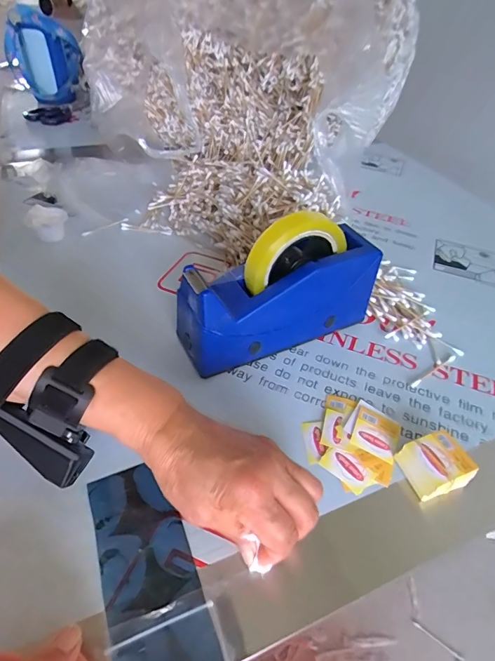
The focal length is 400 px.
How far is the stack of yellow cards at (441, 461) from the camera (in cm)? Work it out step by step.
Endpoints: (419, 437), (453, 490)
True size ≈ 5.2 cm
Size in pixels = √((453 − 419)² + (490 − 437)²) = 63 px
Distance = focal length × true size / size in pixels = 400 × 5.2 / 63 = 33.0 cm
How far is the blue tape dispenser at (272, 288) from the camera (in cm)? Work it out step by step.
Endpoints: (177, 329), (382, 253)
True size ≈ 21.9 cm
Size in pixels = √((382 − 177)² + (329 − 253)²) = 219 px
Distance = focal length × true size / size in pixels = 400 × 21.9 / 219 = 40.0 cm
